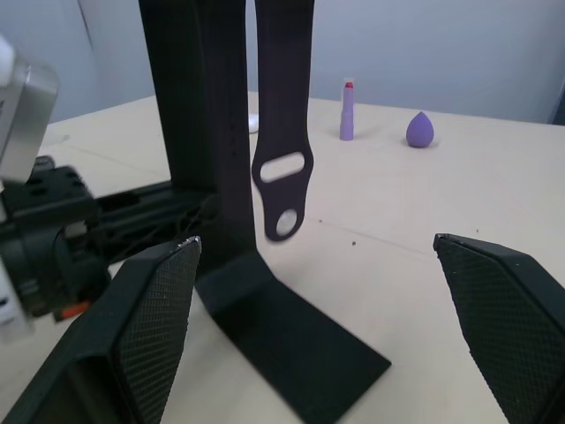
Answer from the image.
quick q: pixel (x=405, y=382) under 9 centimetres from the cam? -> No
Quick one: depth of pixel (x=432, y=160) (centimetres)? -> The camera is 41.2 centimetres from pixel (x=432, y=160).
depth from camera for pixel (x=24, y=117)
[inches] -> The camera is 4.1 inches from pixel (x=24, y=117).
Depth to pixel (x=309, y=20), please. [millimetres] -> It's 135 millimetres away.
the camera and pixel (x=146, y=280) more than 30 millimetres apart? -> Yes
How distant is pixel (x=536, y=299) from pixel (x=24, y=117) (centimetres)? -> Looks like 14.1 centimetres.
